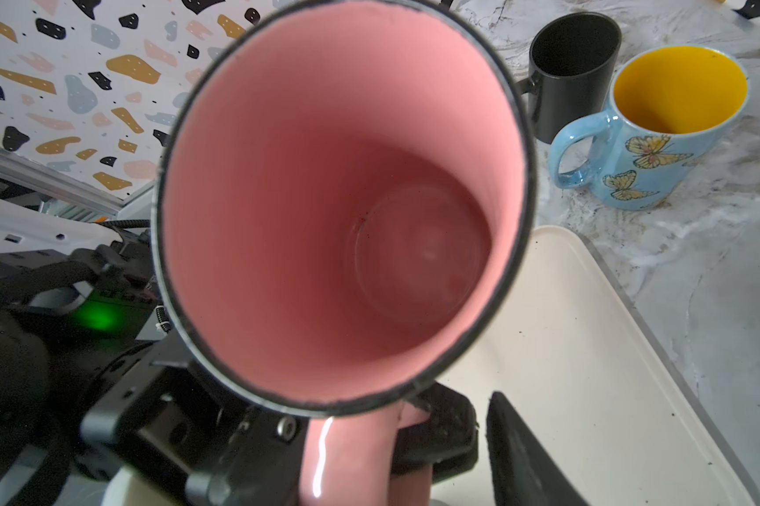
Is the blue butterfly mug located at (678, 91)'s width under 200 millimeters? Answer in JSON. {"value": true}
Please report the distance between the lens and the black mug located at (576, 45). (in millimeters) Roughly is fine. Answer in JSON. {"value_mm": 324}
From this vantage point, how far off is the blue butterfly mug located at (678, 91)? (in millimeters) Roughly is fine. Answer in JSON. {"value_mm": 252}
